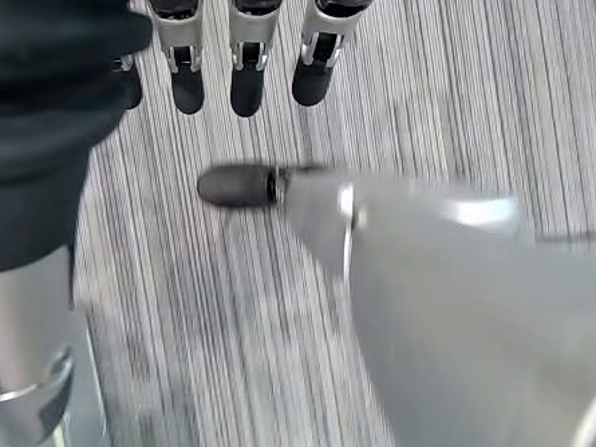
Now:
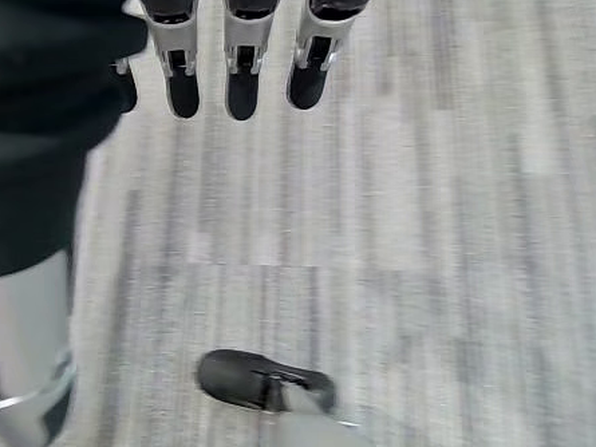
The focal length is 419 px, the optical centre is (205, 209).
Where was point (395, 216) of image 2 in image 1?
out of view
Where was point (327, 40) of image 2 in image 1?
on the gripper
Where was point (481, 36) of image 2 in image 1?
out of view
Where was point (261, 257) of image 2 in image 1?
hidden
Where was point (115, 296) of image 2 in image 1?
hidden
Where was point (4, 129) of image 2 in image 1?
on the gripper
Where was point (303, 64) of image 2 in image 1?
on the gripper
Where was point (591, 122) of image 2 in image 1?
out of view
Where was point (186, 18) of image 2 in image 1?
on the gripper
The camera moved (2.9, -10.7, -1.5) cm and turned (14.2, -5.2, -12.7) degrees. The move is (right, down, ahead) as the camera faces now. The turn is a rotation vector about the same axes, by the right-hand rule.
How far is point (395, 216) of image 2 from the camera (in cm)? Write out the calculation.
Match in image 1: out of view, so can't triangulate
Depth by eye: about 58.5 cm
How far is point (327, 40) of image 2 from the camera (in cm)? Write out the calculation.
Match in image 1: it moves with the camera, so can't triangulate
Depth by eye: about 15.6 cm
